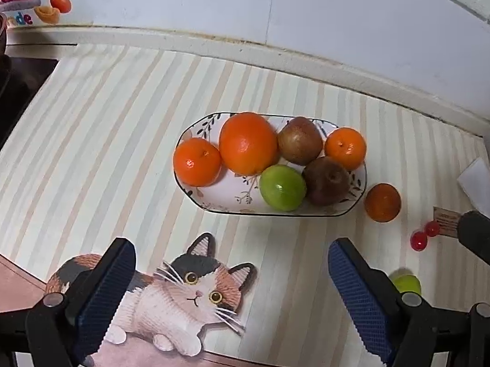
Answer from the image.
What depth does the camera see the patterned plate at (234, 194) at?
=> approx. 38.6 cm
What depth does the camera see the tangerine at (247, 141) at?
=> approx. 34.9 cm
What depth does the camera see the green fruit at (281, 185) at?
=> approx. 33.9 cm
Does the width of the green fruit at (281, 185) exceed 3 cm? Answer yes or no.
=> yes
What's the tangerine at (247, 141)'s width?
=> approx. 7.3 cm
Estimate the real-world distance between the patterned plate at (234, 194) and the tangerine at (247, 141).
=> approx. 7.9 cm
